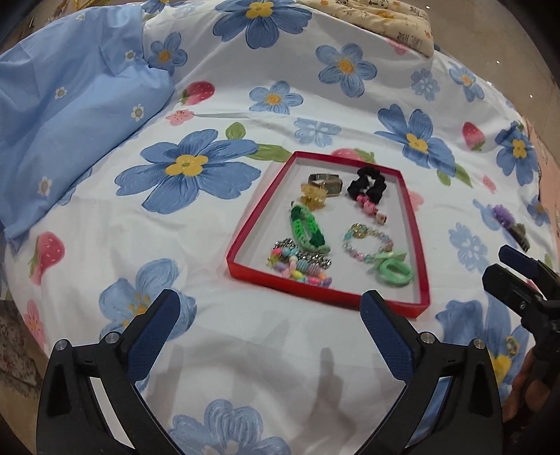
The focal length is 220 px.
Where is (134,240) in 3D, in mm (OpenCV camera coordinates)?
(-171, 13, 236)

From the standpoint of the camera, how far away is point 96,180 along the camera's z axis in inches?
13.18

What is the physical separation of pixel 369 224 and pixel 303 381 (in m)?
0.229

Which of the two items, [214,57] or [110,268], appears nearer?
[110,268]

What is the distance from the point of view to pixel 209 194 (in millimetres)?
320

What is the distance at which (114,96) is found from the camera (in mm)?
383

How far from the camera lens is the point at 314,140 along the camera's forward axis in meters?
0.467

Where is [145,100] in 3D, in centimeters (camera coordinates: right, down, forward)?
(-35.3, -36.9, 45.6)

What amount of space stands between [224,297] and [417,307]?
0.179m

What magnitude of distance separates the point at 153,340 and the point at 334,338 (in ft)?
0.414

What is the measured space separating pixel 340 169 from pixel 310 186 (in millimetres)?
120

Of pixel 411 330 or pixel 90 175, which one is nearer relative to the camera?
pixel 411 330

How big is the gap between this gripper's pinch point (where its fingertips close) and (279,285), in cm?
7.1

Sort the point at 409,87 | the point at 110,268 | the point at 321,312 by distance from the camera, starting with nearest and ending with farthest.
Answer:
1. the point at 321,312
2. the point at 110,268
3. the point at 409,87

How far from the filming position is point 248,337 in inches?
5.60

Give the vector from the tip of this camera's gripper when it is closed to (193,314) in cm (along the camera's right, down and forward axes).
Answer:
(-5.9, 3.0, 2.1)

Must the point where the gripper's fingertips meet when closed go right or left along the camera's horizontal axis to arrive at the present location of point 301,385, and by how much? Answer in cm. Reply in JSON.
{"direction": "right", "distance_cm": 2.2}

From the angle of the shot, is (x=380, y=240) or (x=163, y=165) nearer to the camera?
(x=380, y=240)

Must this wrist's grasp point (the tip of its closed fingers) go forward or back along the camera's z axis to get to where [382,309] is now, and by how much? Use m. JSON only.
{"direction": "back", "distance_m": 0.045}

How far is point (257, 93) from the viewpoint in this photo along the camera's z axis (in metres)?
0.521

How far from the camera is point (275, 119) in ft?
1.576

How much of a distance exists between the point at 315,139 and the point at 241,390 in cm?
49.3

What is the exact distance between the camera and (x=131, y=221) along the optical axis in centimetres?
26.0

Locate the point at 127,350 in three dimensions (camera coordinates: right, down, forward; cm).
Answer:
(-5.2, 4.4, 5.7)

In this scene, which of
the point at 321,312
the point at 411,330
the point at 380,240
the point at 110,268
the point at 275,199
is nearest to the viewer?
the point at 411,330

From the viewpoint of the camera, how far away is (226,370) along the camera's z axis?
13.3 cm

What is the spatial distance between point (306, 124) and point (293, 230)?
329mm
